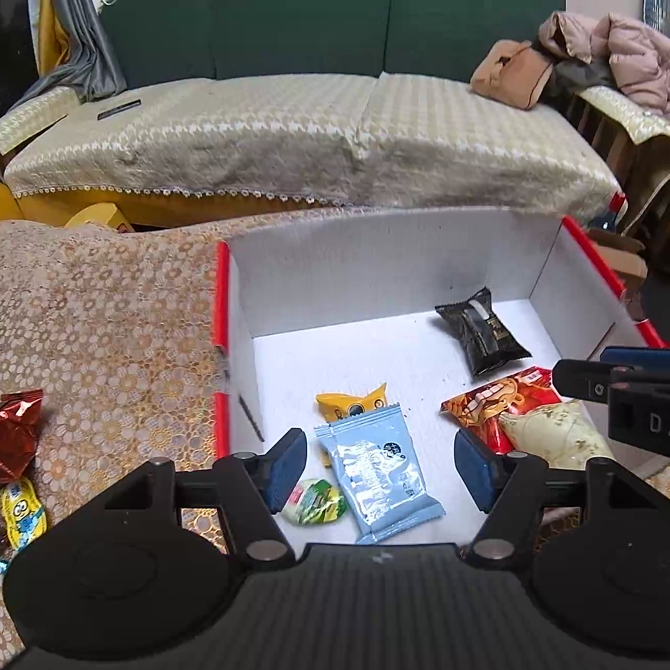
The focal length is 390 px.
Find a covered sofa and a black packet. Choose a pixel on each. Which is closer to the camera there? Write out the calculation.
Covered sofa: pixel (282, 145), depth ≈ 78.5 cm
Black packet: pixel (483, 336), depth ≈ 30.9 cm
Compare the depths: 30.9 < 78.5
Answer: black packet
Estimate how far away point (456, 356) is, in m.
0.33
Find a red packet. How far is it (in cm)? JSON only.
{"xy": [494, 408], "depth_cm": 26.1}
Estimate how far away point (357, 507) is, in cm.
22.3
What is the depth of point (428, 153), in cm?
78.6
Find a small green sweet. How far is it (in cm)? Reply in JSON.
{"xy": [314, 501], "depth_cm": 23.4}
